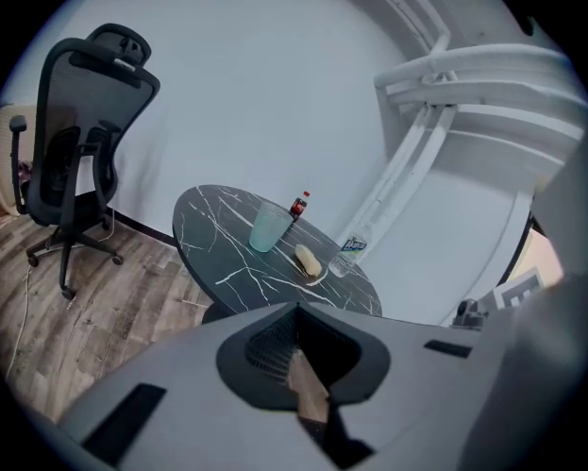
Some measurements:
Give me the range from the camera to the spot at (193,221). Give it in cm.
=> 26.3cm
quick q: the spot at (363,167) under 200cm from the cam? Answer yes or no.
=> yes
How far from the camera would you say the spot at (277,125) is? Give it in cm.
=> 78.3cm
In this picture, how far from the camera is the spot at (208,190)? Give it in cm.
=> 44.3cm
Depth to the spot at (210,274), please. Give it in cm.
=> 18.9cm
